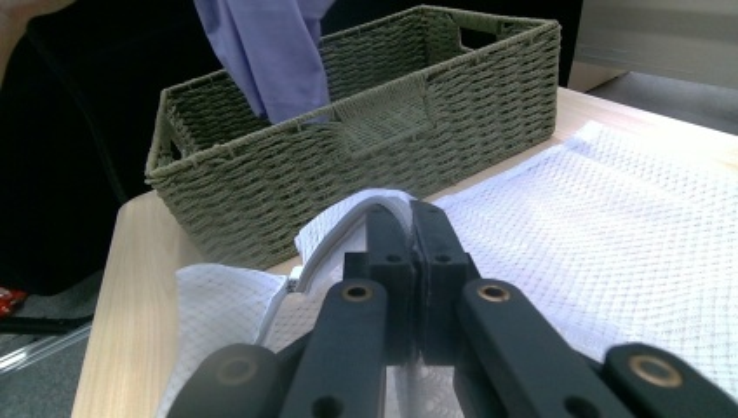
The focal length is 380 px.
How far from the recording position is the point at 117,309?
1.141ft

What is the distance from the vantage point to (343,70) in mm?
540

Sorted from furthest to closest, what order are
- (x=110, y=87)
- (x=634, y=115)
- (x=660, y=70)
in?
(x=660, y=70) → (x=110, y=87) → (x=634, y=115)

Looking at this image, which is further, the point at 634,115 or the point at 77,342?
the point at 77,342

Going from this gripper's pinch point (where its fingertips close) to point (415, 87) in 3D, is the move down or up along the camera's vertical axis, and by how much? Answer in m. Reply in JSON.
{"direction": "up", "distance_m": 0.109}

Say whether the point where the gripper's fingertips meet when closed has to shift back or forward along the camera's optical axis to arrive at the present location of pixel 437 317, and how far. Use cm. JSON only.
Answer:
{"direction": "back", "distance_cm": 3.2}

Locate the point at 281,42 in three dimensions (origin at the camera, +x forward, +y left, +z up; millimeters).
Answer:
(315, 73, 139)

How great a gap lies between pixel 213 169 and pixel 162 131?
0.117m

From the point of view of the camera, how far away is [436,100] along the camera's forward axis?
1.100ft

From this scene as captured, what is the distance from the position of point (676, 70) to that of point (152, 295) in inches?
60.86

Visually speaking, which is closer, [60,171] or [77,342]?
[60,171]

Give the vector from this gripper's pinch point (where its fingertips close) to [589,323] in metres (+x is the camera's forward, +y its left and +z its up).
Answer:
(0.124, -0.130, -0.066)

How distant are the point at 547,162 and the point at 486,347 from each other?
35.8cm

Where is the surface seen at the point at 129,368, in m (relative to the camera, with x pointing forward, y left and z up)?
(0.291, 0.185, -0.124)

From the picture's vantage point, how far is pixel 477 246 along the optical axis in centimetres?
30.9

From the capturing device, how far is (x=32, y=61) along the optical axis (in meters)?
0.822

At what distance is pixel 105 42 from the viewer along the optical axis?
0.841 meters

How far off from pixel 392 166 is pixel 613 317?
0.204 meters

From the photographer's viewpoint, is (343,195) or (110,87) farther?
(110,87)

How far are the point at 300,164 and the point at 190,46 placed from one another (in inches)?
30.75

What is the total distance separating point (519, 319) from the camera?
0.063 m

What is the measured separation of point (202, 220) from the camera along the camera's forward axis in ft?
0.996

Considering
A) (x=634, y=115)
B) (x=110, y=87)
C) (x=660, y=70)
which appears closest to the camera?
(x=634, y=115)

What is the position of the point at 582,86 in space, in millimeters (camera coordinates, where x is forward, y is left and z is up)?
(1675, -953, 545)

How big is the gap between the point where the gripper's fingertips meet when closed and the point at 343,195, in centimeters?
23.4

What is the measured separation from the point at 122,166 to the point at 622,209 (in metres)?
1.111

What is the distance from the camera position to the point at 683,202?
0.969 feet
